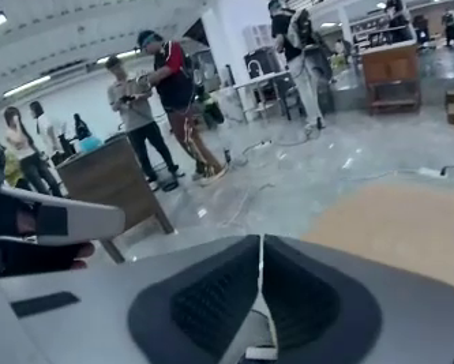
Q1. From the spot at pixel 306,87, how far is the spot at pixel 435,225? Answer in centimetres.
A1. roughly 215.5 cm

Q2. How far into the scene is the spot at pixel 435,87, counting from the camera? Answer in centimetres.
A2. roughly 139.0 cm

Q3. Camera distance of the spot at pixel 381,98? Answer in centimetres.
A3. roughly 191.9 cm

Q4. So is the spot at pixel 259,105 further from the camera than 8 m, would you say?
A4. no

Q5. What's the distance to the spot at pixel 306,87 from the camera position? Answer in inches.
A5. roughly 80.4 in

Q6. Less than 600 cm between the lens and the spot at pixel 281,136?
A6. yes

